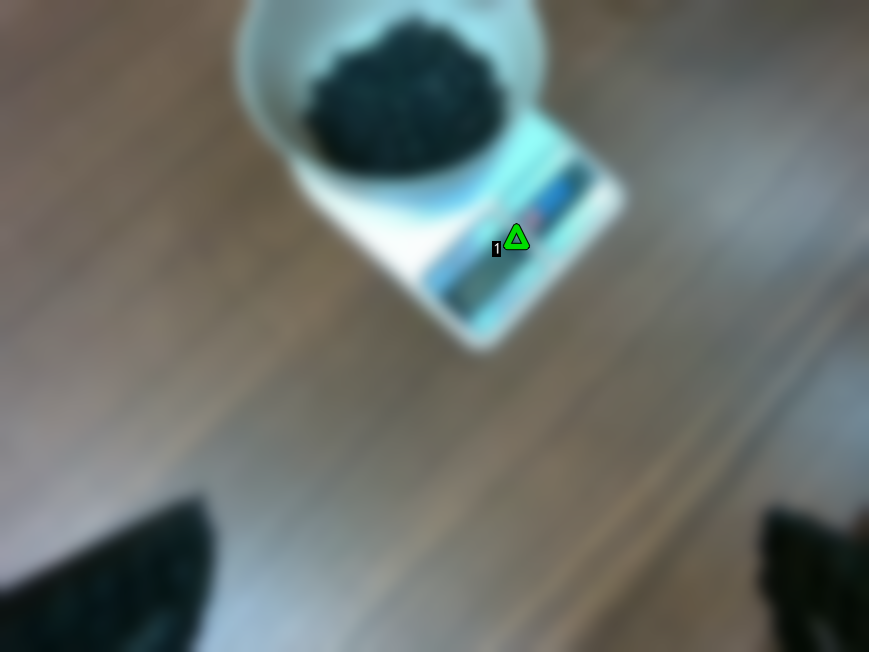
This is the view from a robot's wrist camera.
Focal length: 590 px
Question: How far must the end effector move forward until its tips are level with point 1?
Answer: approx. 0.304 m

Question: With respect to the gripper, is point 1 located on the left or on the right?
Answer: right

